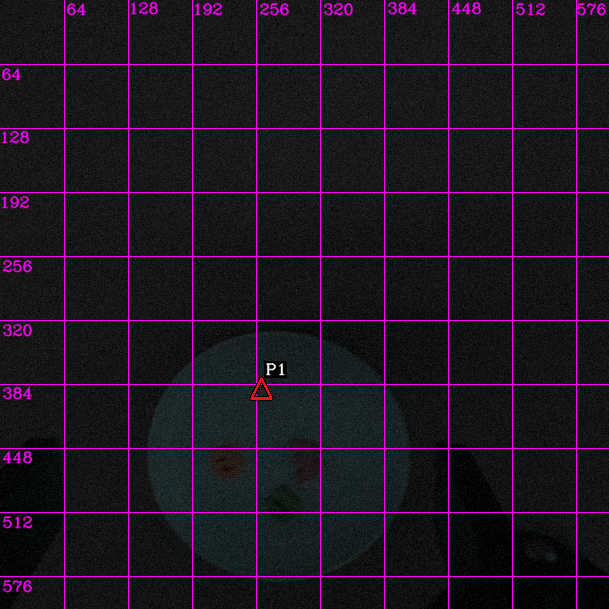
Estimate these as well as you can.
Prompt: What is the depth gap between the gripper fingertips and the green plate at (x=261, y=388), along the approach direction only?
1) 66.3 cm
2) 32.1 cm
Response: 2

